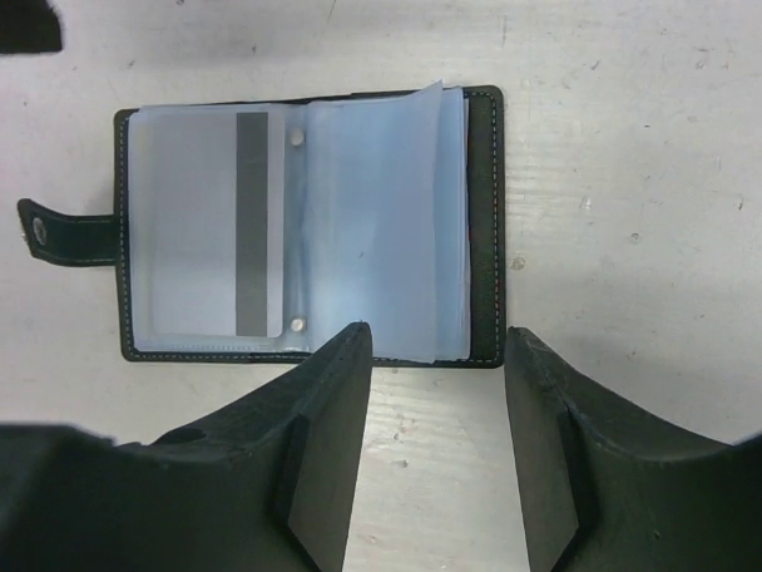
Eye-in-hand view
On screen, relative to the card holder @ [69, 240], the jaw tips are lower.
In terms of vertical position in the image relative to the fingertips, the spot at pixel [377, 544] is further down.
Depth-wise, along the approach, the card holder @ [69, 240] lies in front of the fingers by 64mm.
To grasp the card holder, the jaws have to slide left.
